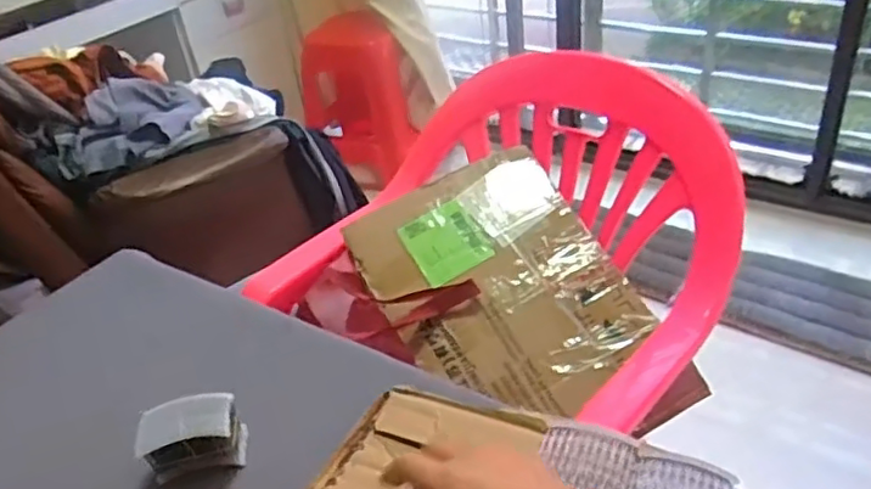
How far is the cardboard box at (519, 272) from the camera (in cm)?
94.9
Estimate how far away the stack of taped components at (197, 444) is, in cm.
54.9
